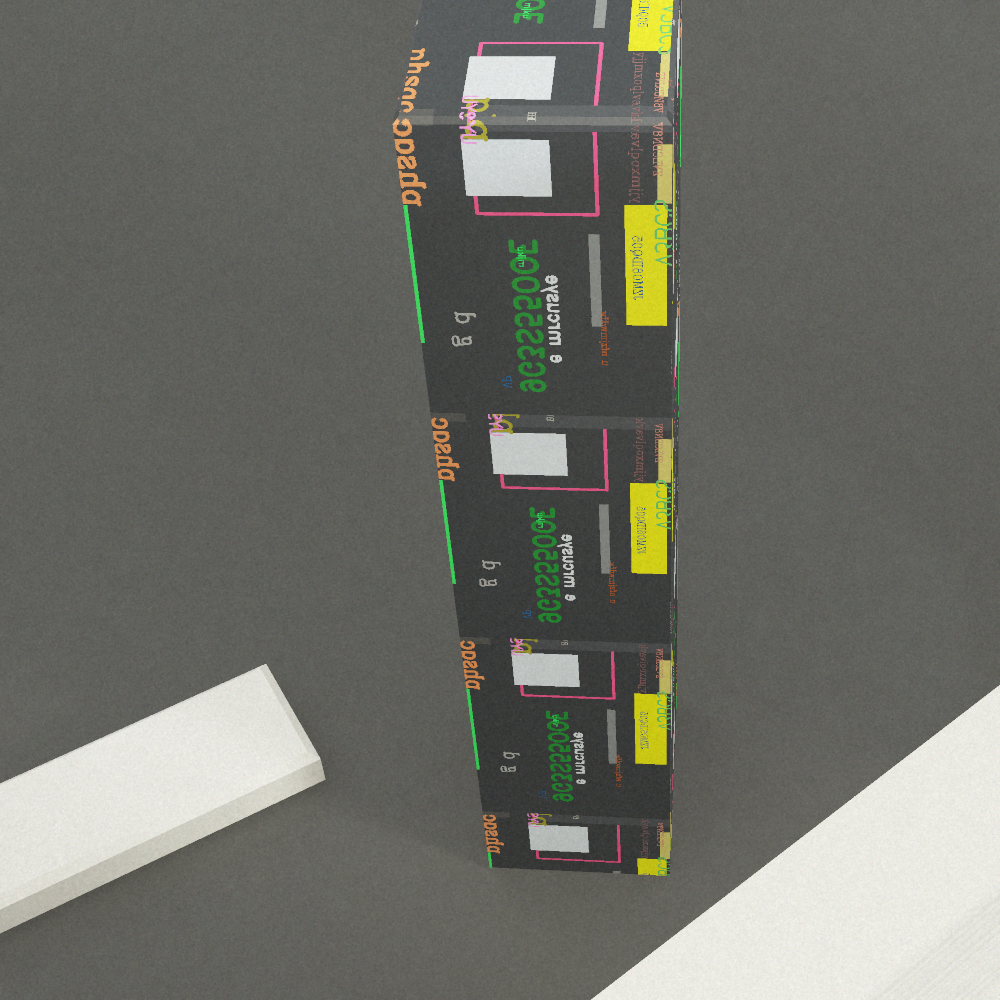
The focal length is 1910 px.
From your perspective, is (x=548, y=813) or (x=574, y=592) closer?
(x=574, y=592)

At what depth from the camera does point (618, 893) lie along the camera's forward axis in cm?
40.0

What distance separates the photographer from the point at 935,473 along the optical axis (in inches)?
18.60

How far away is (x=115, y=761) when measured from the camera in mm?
416

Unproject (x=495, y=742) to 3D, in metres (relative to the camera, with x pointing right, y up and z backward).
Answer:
(-0.001, -0.047, -0.370)

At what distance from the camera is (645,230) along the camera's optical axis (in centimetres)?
27.1

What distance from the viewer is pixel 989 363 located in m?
0.497

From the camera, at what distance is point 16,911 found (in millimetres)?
399

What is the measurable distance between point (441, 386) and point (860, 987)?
169 millimetres

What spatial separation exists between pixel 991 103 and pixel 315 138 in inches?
7.96

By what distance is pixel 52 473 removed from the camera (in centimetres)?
49.2

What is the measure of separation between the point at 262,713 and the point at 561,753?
8.2cm

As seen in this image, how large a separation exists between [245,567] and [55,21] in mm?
253

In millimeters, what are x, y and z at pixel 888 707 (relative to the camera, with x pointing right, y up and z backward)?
(87, -46, -427)

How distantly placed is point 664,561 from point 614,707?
44 mm

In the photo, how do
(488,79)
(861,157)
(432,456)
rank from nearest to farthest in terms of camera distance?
1. (488,79)
2. (432,456)
3. (861,157)

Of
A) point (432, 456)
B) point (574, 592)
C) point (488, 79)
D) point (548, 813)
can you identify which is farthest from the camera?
point (432, 456)

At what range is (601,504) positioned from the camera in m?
0.315

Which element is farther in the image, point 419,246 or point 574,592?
point 574,592

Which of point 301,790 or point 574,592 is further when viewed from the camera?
point 301,790

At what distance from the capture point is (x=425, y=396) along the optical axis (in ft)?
1.646

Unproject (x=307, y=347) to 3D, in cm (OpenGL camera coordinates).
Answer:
(-5.2, 4.1, -51.7)

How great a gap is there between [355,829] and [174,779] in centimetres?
4.0
